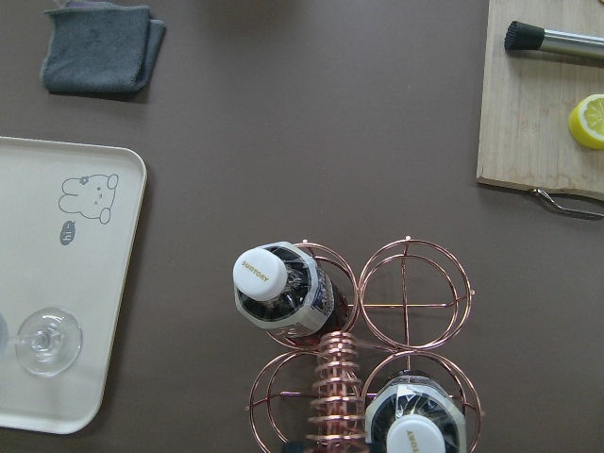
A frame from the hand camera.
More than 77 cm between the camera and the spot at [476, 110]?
No.
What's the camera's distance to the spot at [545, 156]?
Roughly 49.6 cm.
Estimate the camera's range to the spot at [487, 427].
The camera is 43.7 cm from the spot at [487, 427].
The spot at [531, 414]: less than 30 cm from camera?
No.
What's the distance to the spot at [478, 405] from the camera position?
It's 43.9 cm away.
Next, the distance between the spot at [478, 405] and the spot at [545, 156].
Just about 28.3 cm.
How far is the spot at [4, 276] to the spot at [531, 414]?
Around 57.3 cm.
